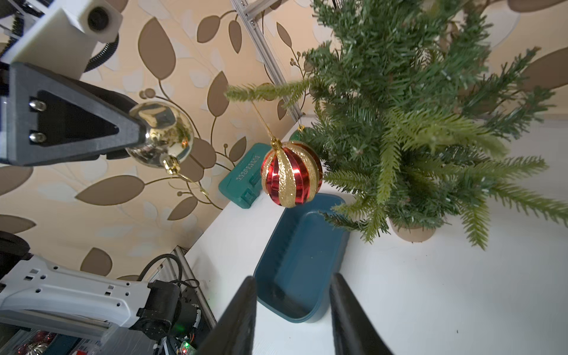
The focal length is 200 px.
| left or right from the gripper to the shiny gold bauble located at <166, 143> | Left |
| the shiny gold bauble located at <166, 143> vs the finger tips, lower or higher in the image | Higher |
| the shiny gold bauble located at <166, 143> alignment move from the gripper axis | 4.2 in to the left and 1.3 in up |
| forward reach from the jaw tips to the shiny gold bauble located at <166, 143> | 3.9 in |
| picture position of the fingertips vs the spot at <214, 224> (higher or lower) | Lower |
